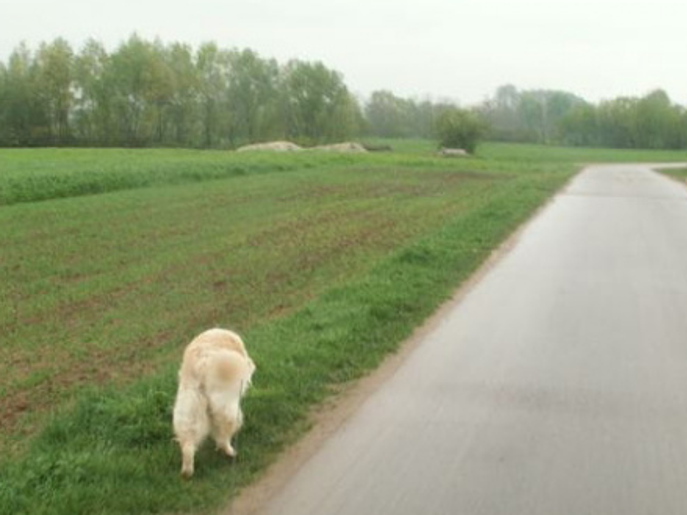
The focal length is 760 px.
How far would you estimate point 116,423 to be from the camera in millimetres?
5583

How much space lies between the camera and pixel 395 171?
41.4 m

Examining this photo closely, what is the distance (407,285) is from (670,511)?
6360mm

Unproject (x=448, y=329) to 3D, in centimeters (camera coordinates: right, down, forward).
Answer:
(116, 79, 834)

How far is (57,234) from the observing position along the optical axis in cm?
1728

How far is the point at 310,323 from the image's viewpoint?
27.5ft

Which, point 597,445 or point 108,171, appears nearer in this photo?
point 597,445

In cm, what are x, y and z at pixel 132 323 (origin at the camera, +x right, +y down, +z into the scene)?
(-245, 77, 905)

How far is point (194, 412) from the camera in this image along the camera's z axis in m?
4.70

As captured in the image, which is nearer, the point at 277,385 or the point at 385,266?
the point at 277,385

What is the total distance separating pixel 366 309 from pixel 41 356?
3.46 m

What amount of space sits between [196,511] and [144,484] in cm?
46

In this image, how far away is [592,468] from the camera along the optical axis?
15.5 feet

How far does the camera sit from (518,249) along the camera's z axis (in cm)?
1402

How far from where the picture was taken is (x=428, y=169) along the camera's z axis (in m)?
44.4

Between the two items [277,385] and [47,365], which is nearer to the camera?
[277,385]

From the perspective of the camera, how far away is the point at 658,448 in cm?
502

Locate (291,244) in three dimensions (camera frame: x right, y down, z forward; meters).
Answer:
(-1.01, -0.24, 15.20)

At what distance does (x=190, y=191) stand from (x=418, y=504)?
2462 centimetres

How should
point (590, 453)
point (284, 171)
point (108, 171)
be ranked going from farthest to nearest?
point (284, 171) → point (108, 171) → point (590, 453)

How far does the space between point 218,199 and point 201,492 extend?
69.2 feet

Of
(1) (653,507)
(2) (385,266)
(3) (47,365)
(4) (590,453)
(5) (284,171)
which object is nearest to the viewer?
(1) (653,507)

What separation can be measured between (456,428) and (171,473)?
78.8 inches
